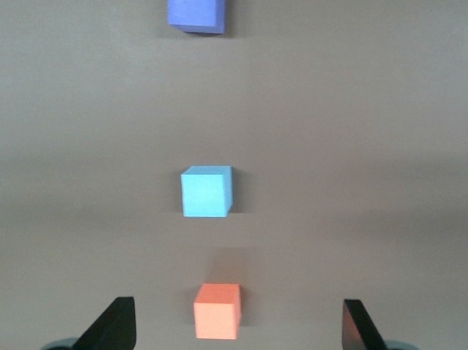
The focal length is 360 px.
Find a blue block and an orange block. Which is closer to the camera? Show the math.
Blue block: pixel (206, 191), depth ≈ 48.3 cm
Orange block: pixel (217, 310), depth ≈ 53.6 cm
Comparison: 48.3 < 53.6
Answer: blue block
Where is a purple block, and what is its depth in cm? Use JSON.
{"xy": [195, 0], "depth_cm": 42.6}
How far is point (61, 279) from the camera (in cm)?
60.4
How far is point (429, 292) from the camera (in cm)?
56.8
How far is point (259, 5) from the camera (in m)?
0.479
